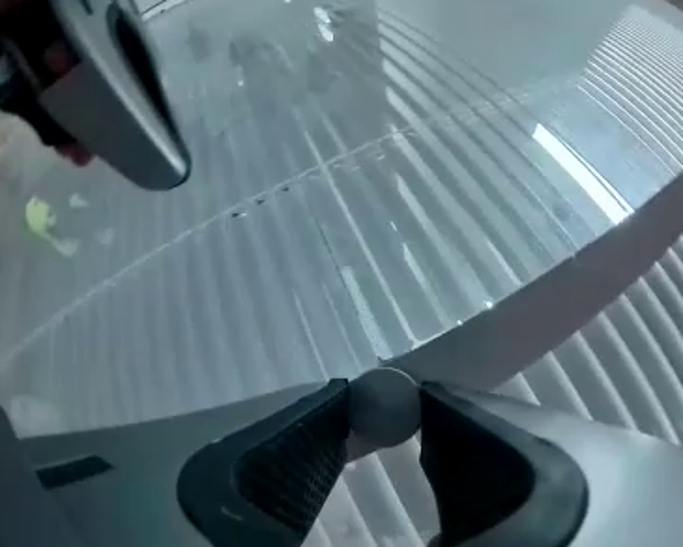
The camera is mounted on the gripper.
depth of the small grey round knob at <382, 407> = 4.2 inches
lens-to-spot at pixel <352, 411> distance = 4.3 inches
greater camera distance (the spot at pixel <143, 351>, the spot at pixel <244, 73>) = The spot at pixel <244, 73>
